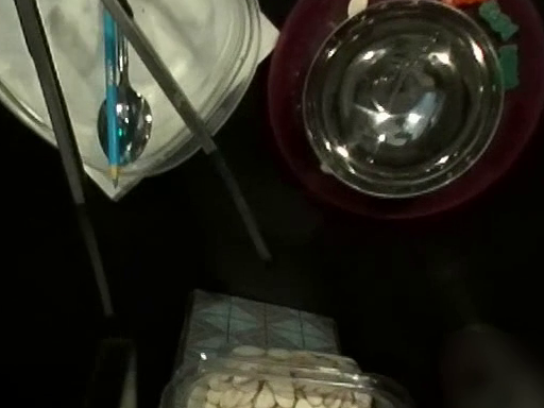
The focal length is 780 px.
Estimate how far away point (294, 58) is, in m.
0.532
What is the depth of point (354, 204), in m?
0.563
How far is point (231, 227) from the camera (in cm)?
59.4
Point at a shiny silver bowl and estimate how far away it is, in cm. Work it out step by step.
Pixel: (403, 92)
Opposite edges: (303, 97), (503, 97)
Span in pixels = 503 - 303 = 200 px
True span ≈ 12.1 cm
Depth = focal length · true span / span in pixels = 780 · 12.1 / 200 = 47.2 cm
